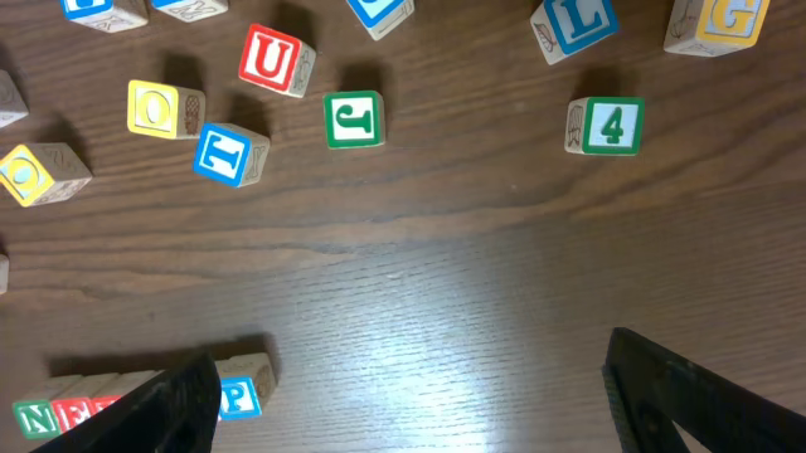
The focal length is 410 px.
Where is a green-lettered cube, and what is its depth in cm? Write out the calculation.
Location: (354, 107)
Endpoints: (325, 121), (384, 118)
Size in pixels = √((384 − 325)² + (121 − 118)²) = 59 px
Real size ≈ 3.3 cm
Depth = focal length × real size ÷ size in pixels = 410 × 3.3 ÷ 59 = 22.9 cm
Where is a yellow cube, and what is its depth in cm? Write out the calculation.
Location: (166, 107)
Endpoints: (160, 137), (169, 85)
Size in pixels = √((169 − 160)² + (137 − 85)²) = 53 px
Real size ≈ 3.0 cm
Depth = focal length × real size ÷ size in pixels = 410 × 3.0 ÷ 53 = 23.2 cm
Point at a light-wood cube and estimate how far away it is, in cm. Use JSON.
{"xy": [714, 25], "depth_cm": 20.3}
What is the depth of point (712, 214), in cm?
25.2
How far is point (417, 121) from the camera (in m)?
0.254
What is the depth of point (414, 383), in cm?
29.3
